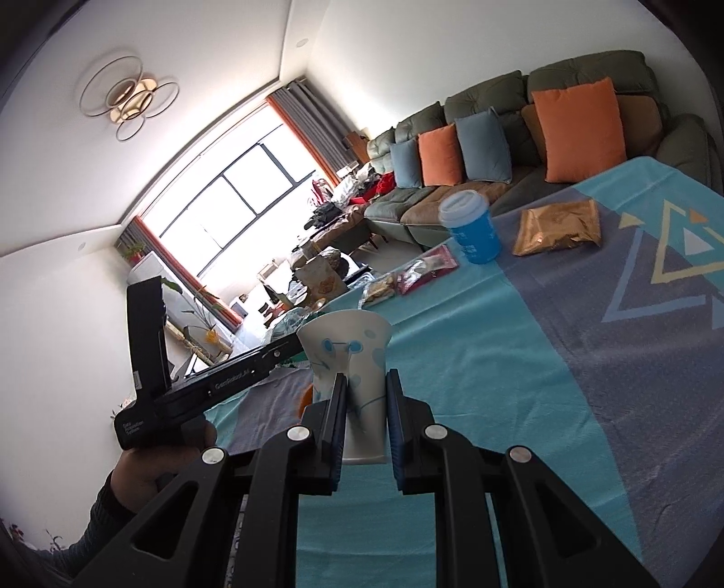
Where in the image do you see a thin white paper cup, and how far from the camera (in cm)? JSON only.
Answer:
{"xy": [349, 362], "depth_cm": 12.2}

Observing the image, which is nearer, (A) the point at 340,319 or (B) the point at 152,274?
(A) the point at 340,319

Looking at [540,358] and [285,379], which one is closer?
[540,358]

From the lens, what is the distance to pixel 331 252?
1639 millimetres

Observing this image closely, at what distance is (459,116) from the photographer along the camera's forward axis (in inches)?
52.82

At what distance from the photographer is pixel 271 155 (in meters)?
4.262

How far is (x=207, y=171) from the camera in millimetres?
3683

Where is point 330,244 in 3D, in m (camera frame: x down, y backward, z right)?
(-0.622, -2.435, -0.301)

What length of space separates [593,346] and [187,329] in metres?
3.722

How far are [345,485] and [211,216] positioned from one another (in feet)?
17.612

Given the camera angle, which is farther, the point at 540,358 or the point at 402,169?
the point at 402,169

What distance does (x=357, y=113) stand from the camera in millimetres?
2768

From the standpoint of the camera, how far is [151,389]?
13.9 centimetres

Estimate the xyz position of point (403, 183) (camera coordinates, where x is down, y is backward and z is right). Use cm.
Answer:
(-106.5, -208.7, 32.7)

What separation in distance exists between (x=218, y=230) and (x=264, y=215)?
90.5 centimetres

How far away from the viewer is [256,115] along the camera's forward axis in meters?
3.136

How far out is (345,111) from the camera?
292.9cm

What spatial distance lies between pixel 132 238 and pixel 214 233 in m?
1.771
